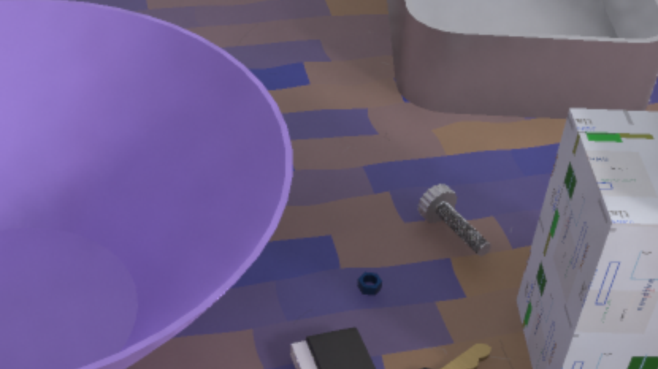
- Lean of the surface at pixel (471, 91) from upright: 0 degrees
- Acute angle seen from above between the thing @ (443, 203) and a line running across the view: 58 degrees
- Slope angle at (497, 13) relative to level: 0 degrees
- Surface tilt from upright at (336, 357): 90 degrees
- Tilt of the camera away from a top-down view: 51 degrees
